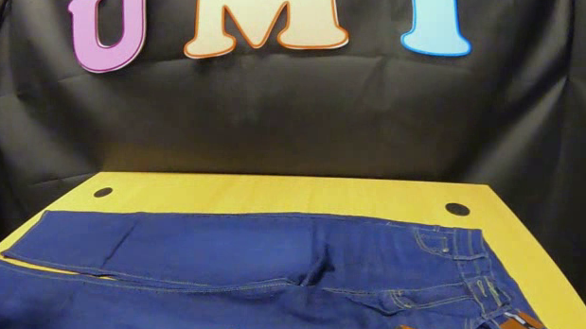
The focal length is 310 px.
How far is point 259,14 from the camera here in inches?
24.31

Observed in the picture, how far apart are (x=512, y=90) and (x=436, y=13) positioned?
306 mm

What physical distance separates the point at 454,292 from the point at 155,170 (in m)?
0.79

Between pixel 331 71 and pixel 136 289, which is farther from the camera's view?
pixel 331 71

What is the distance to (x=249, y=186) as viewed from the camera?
711 millimetres

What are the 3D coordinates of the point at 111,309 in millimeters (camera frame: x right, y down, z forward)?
(-252, 208, 313)

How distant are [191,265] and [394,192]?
472 millimetres

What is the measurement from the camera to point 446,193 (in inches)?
25.86

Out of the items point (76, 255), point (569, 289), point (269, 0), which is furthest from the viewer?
point (269, 0)

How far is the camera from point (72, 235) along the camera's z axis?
0.48m

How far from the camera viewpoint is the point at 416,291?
13.49 inches

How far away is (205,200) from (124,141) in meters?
0.35

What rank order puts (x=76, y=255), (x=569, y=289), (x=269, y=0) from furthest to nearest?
(x=269, y=0), (x=76, y=255), (x=569, y=289)

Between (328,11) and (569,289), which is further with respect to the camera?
(328,11)

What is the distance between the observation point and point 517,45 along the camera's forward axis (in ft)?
1.91

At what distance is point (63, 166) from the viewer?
795 millimetres

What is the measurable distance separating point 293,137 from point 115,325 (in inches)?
22.83

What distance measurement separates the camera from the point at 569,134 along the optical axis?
60.1 centimetres

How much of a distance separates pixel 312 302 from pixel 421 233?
0.25 meters

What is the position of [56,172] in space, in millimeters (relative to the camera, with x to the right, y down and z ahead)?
(-799, -5, 801)

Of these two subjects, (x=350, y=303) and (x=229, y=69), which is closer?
(x=350, y=303)

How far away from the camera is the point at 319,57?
2.131ft

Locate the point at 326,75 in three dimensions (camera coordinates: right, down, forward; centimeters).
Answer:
(7.1, -23.2, 66.4)
